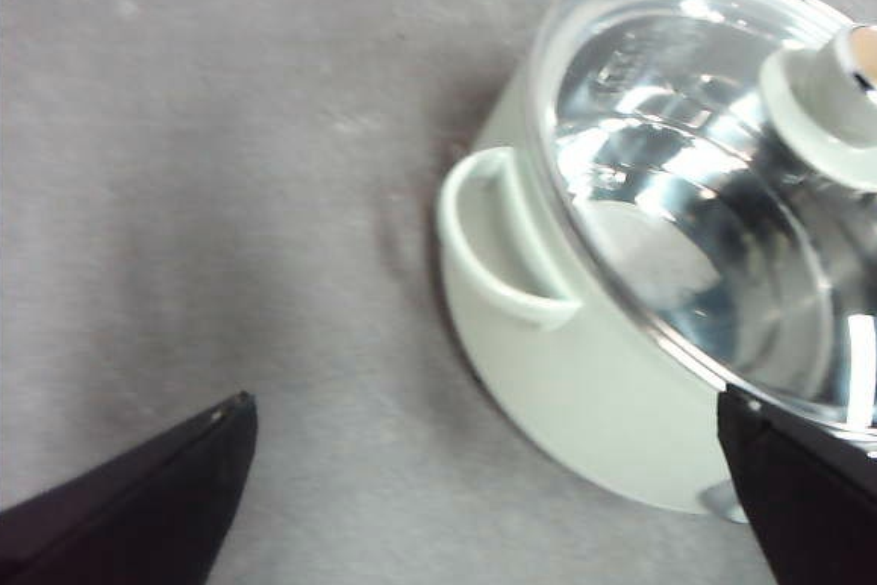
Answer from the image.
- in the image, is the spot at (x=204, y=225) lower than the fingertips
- no
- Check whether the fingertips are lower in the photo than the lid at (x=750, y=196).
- yes
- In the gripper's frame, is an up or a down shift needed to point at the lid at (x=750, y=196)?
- down
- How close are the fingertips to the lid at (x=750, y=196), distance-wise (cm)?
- approximately 32.6 cm
